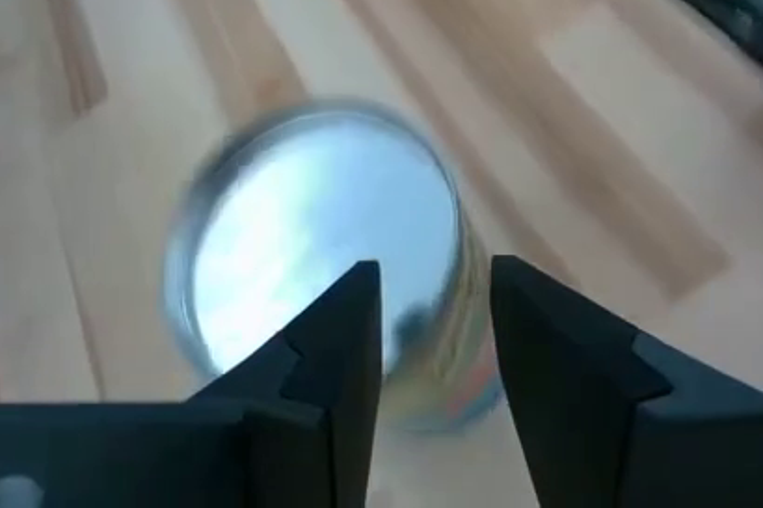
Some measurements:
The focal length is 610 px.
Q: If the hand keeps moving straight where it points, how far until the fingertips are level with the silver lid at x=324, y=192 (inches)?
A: 1.0
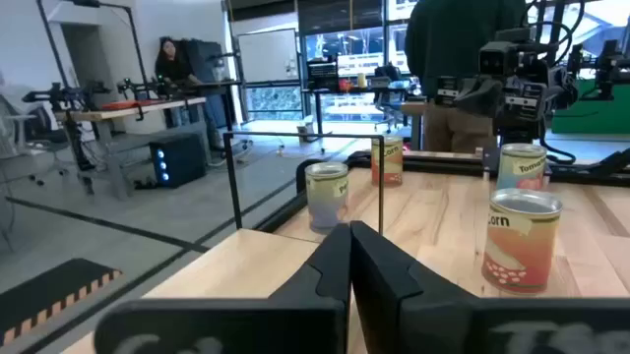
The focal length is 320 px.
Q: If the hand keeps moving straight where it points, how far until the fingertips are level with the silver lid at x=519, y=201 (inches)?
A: 8.5
